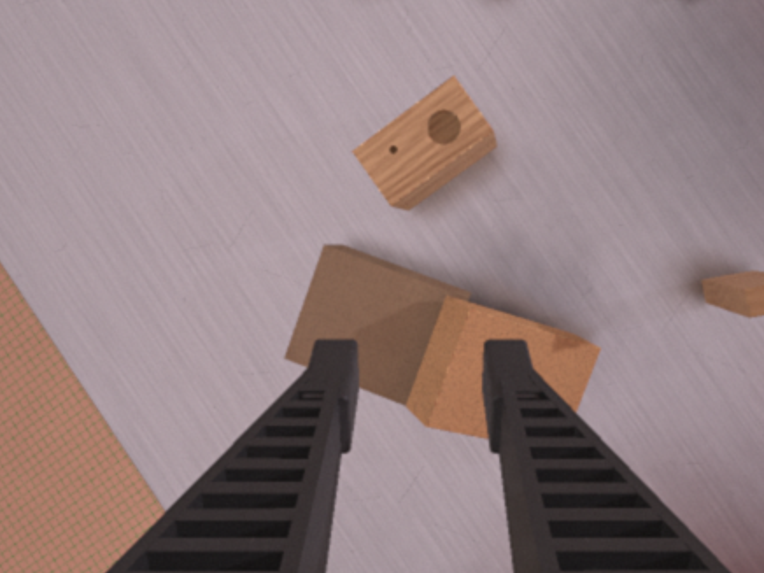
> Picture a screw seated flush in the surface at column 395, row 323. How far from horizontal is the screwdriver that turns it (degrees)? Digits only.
90
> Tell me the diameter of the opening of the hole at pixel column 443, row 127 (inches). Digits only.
0.7
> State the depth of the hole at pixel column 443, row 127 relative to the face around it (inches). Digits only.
0.3
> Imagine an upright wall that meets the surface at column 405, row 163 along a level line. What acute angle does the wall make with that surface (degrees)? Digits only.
89
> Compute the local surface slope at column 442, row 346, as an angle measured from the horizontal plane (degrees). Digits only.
56
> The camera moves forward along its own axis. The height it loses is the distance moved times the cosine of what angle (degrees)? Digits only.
11
